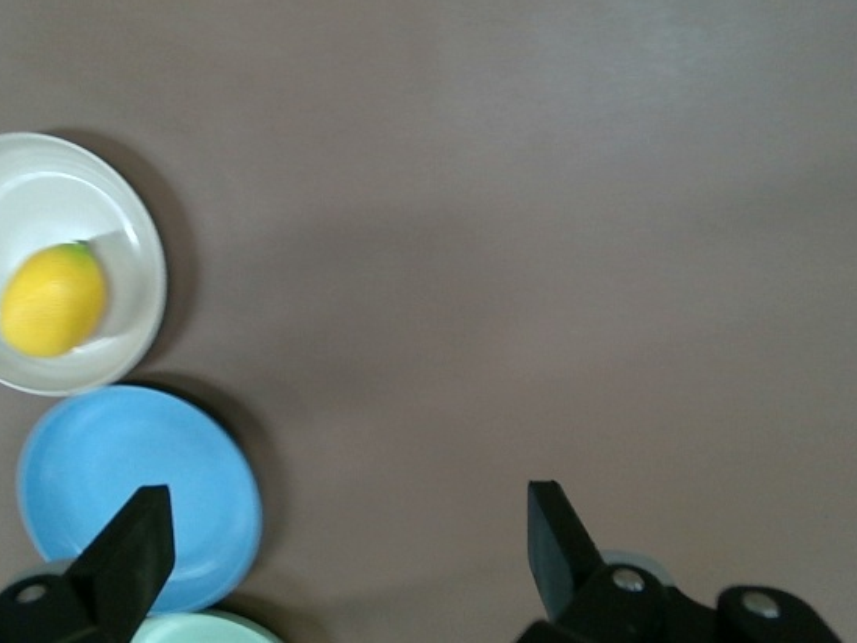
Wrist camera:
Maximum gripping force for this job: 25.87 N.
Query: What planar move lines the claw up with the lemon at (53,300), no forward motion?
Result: Left: 22.1 centimeters and up: 1.0 centimeters.
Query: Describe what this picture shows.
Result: A yellow lemon sits on a white plate beside a blue plate and a partly visible pale green dish on a plain brownish-grey surface, with black gripper fingers at the bottom edge.
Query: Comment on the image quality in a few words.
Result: Slightly soft, with dim lighting
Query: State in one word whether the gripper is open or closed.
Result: Open
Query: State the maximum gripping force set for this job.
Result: The maximum gripping force is 25.87 N.
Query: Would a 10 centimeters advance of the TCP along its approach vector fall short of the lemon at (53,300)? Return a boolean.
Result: True
